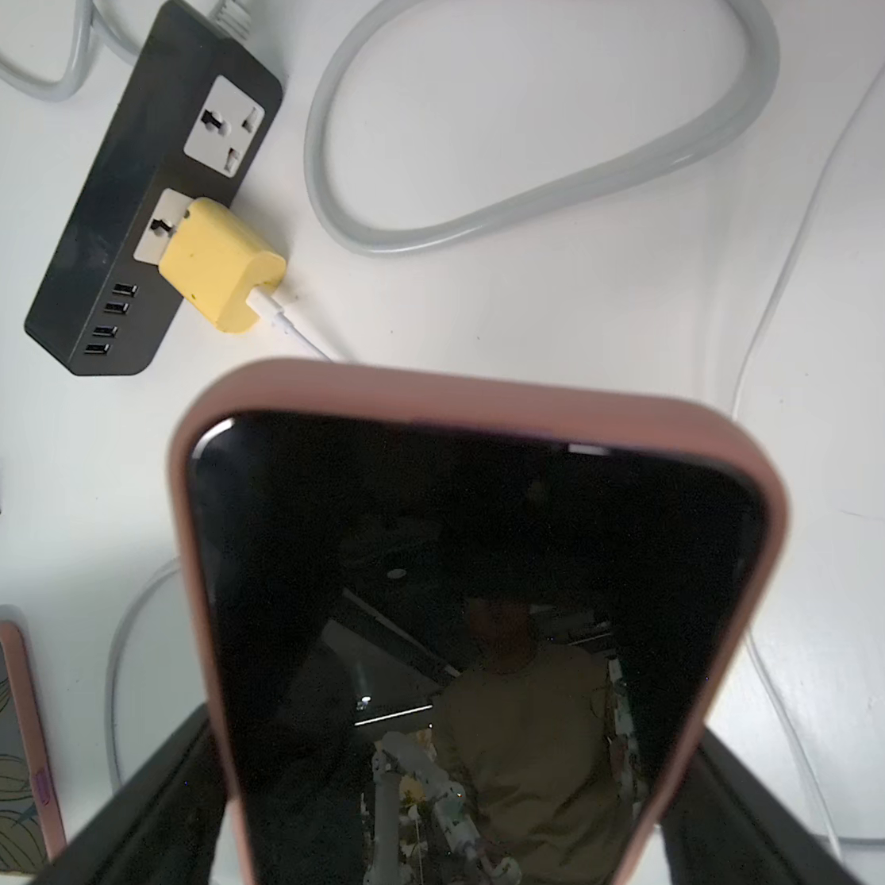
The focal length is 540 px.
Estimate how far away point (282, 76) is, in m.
0.259
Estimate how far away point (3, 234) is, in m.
0.317
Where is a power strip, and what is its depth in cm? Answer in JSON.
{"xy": [199, 102], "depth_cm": 22.4}
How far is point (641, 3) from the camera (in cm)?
21.3
